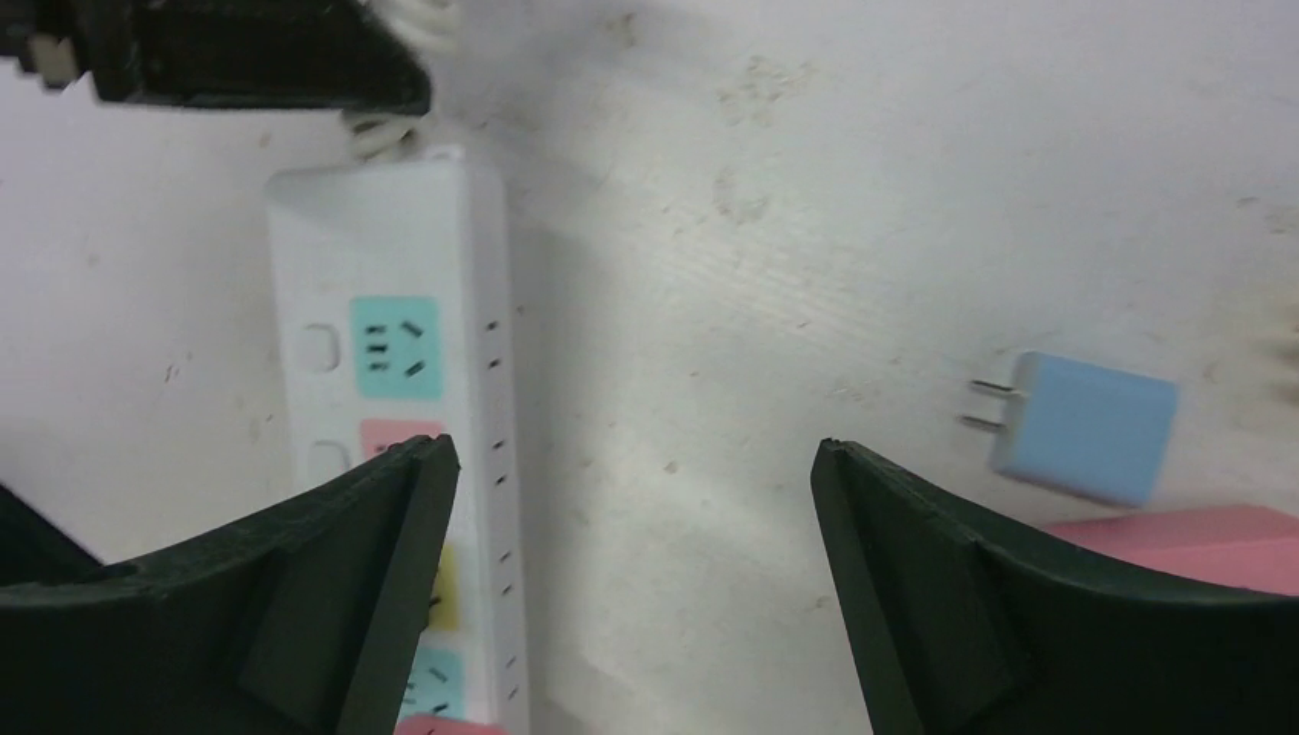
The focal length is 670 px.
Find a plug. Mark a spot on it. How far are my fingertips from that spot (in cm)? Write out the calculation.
Where the fingertips would meet: pixel (631, 448), depth: about 14.9 cm
Plug: pixel (1085, 427), depth: about 20.9 cm
Ahead = object depth - fingertip depth = 20.9 - 14.9 = 6.0 cm
Right of the fingertips: about 14.3 cm
Down from the fingertips: about 0.1 cm
Distance = sqrt(ahead^2 + right^2 + down^2) = sqrt(6.0^2 + 14.3^2 + 0.1^2) = 15.5 cm
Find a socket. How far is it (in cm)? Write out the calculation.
Location: (394, 320)
Edge pixels: (396, 297), (396, 398)
Size in pixels = 398 - 297 = 101 px
Actual size: about 3.4 cm
Distance = focal length * actual size / size in pixels = 670 * 3.4 / 101 = 22.6 cm
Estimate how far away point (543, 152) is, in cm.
29.0
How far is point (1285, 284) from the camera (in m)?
0.219
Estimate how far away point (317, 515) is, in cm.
9.4
